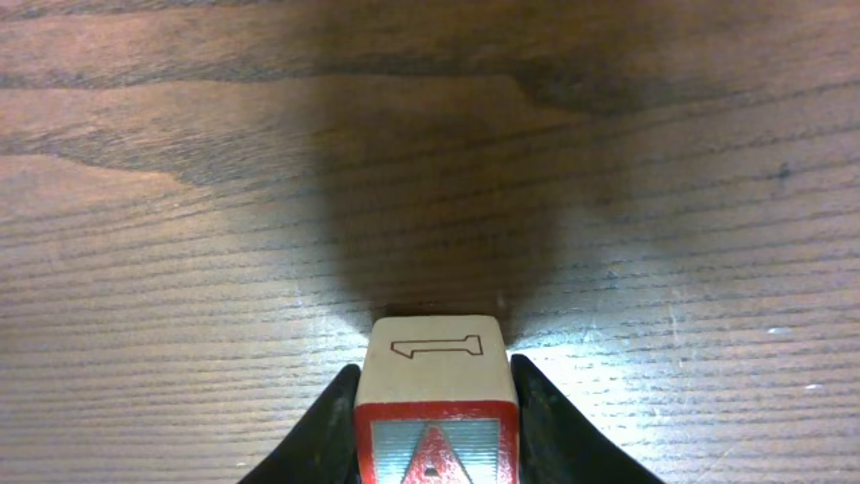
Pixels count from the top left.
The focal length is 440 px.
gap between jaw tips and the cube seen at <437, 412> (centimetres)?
Something like 1.8 centimetres.
